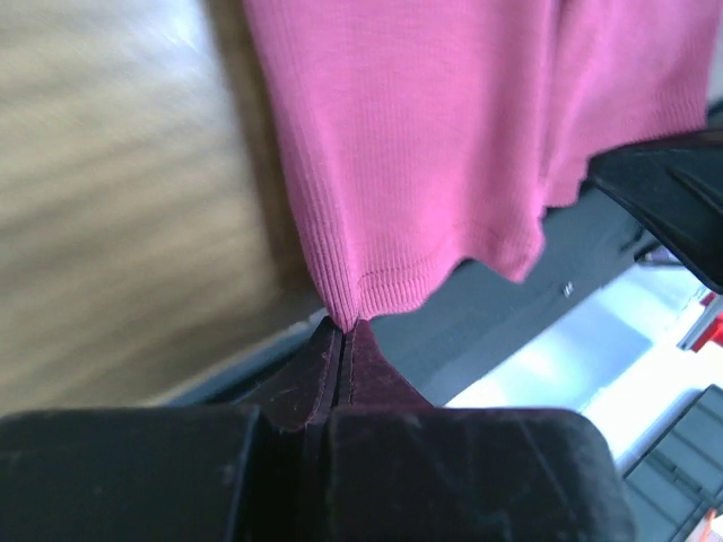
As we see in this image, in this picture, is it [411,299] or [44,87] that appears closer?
[44,87]

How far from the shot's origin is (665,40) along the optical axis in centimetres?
17.0

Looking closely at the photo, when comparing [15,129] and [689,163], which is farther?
[689,163]

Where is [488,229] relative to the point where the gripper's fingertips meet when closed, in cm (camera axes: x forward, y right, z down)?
(1.9, 5.3, -3.4)

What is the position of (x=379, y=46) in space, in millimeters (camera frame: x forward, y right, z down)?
(107, 4, -56)

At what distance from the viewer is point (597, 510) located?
0.029 m

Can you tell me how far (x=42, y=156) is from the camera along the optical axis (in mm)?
80

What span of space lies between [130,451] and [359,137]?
102mm

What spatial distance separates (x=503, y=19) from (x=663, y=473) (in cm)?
244.0

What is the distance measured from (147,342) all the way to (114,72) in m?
0.068

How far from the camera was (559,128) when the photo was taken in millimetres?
165

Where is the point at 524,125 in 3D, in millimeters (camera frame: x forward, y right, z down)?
(143, 52, -49)

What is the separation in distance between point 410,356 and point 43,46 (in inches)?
7.16

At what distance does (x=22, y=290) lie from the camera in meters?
0.091

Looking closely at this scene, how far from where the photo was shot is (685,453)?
2018mm

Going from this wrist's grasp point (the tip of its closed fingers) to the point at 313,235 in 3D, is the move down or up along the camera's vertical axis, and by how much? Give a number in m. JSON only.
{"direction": "up", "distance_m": 0.028}

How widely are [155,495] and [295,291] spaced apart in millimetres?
113

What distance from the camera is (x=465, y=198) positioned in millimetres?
160

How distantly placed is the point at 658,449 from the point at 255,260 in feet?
8.213

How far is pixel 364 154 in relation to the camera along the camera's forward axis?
12.3 centimetres

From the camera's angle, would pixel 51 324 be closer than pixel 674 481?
Yes

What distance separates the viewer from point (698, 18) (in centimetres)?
16.9

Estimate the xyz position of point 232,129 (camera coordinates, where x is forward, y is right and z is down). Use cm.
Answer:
(9.8, -3.0, -3.3)

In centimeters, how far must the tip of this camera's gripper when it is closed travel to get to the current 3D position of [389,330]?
4.6

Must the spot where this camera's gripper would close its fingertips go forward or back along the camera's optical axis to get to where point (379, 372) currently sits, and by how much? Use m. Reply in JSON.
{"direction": "back", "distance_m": 0.055}

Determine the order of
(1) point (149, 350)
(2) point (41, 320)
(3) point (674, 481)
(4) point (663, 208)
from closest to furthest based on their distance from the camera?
(2) point (41, 320) → (1) point (149, 350) → (4) point (663, 208) → (3) point (674, 481)

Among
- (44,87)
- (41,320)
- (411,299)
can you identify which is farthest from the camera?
(411,299)
